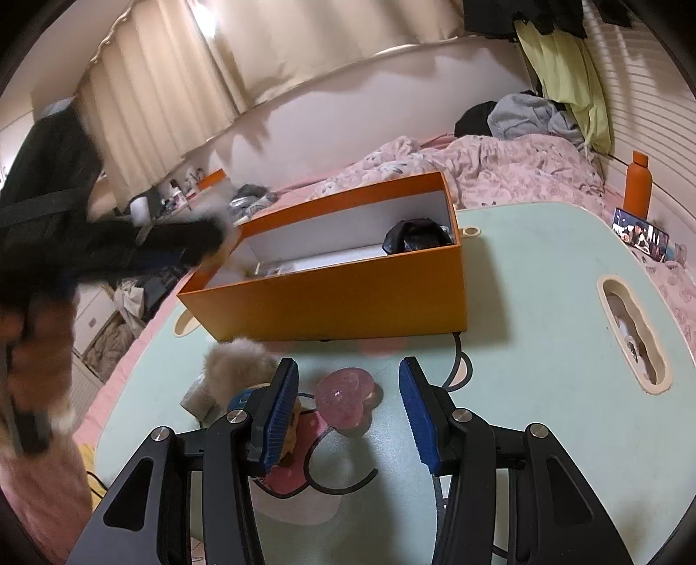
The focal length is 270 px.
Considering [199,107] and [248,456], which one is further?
[199,107]

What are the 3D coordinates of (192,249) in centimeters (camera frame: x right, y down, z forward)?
(-7.4, -2.2, 11.2)

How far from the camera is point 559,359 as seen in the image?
0.12m

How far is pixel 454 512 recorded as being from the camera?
0.04 metres

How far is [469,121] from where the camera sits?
93.0 centimetres

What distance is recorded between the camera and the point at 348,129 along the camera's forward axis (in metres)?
1.22

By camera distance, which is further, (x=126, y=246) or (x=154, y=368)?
(x=154, y=368)

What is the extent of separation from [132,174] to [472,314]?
2.35 m

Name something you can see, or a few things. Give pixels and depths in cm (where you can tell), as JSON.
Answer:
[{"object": "pink quilt", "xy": [478, 170], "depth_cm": 74.2}, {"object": "orange bottle", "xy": [637, 183]}, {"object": "beige fluffy pompom", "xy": [237, 370], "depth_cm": 17.1}, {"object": "phone", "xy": [639, 233]}, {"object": "blue-and-yellow toy", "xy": [243, 398]}, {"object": "pale green table", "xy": [543, 348], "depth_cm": 13.2}]

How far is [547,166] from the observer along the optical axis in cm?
57.2

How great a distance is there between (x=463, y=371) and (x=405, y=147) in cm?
111.4

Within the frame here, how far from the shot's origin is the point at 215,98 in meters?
1.07

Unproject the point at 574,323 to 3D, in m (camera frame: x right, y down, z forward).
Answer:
(0.153, 0.019, 0.131)

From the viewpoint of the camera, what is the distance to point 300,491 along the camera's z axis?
0.12 metres

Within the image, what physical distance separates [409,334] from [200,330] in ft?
0.84

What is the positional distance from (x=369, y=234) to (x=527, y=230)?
166mm

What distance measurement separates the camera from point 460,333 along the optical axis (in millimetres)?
168

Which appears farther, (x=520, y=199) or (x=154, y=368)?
(x=520, y=199)
